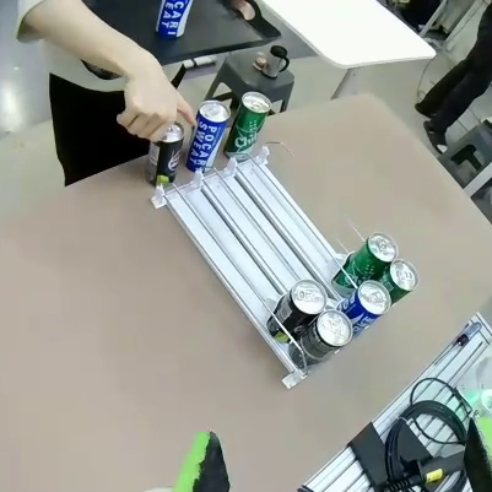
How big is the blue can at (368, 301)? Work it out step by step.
Actual size ≈ 6.6 cm
Opposite edges: (349, 317), (385, 288)
Apparent size = sqrt((385 - 349)^2 + (317 - 288)^2) = 46 px
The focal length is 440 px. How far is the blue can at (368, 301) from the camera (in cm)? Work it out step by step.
Distance from the camera = focal length * actual size / apparent size = 440 * 6.6 / 46 = 63.1 cm
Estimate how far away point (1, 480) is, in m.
0.438
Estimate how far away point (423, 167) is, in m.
1.033
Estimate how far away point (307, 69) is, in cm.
255.1
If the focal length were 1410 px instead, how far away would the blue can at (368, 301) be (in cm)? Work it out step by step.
Distance from the camera = focal length * actual size / apparent size = 1410 * 6.6 / 46 = 202.3 cm
